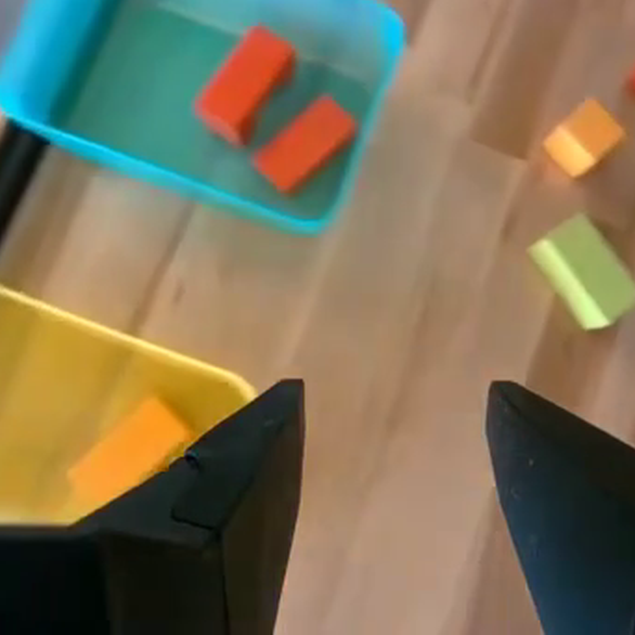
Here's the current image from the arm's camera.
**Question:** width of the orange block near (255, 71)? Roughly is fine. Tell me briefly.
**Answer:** The breadth of the orange block near (255, 71) is about 31 millimetres.

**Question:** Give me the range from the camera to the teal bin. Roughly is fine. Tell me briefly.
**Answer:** The distance between the lens and the teal bin is 369 millimetres.

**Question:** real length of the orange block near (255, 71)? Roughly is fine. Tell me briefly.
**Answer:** The overall length of the orange block near (255, 71) works out to 64 millimetres.

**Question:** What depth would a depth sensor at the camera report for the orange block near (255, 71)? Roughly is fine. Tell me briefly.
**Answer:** The orange block near (255, 71) lies at roughly 339 millimetres from the camera.

